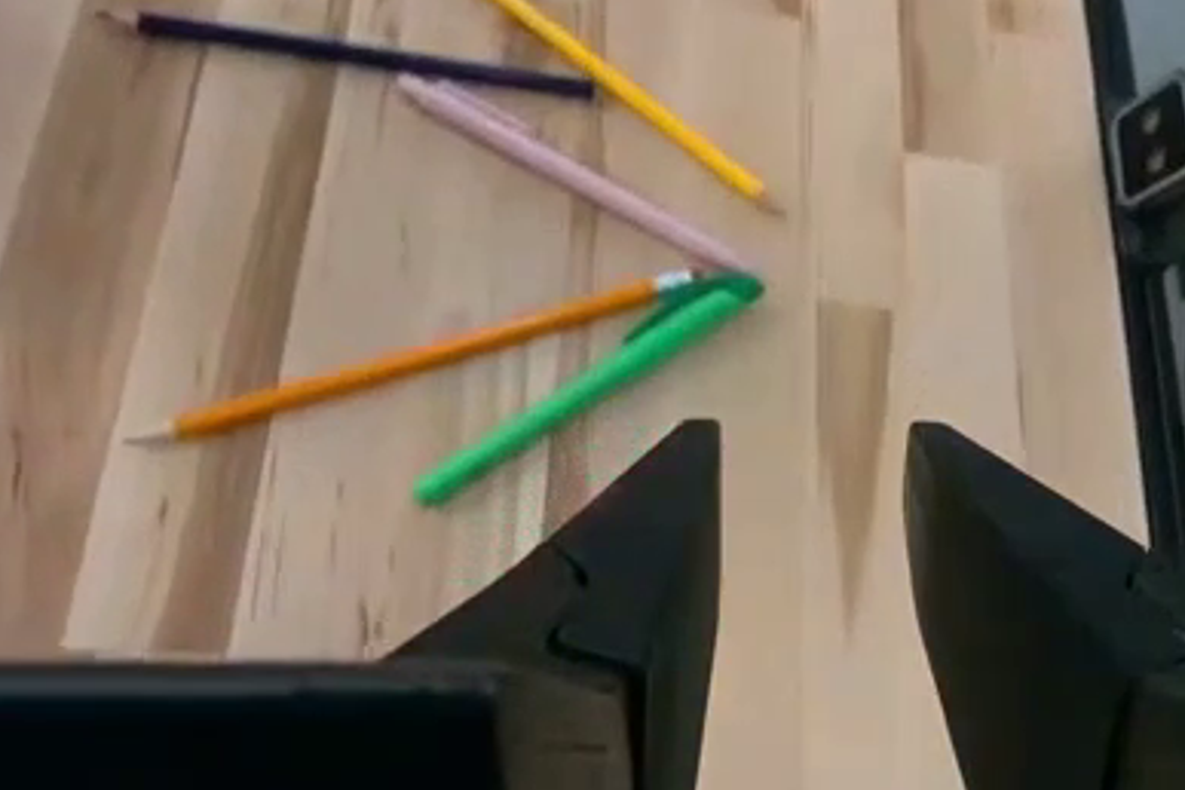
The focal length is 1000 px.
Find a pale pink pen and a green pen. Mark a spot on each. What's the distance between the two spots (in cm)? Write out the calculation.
Pale pink pen: at (442, 96), depth ≈ 36.6 cm
Green pen: at (714, 301), depth ≈ 35.9 cm
Offset across the image ≈ 12.6 cm
Depth offset = 36.6 - 35.9 = 0.7 cm
Total distance = √(offset across the image² + depth offset²) = √(12.6² + 0.7²) = 12.6 cm
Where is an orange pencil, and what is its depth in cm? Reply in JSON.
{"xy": [298, 393], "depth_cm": 31.9}
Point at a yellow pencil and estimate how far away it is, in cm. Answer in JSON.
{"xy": [552, 32], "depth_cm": 38.6}
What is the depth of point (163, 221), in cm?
33.0
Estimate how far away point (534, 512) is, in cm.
33.1
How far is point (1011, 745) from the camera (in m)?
0.078
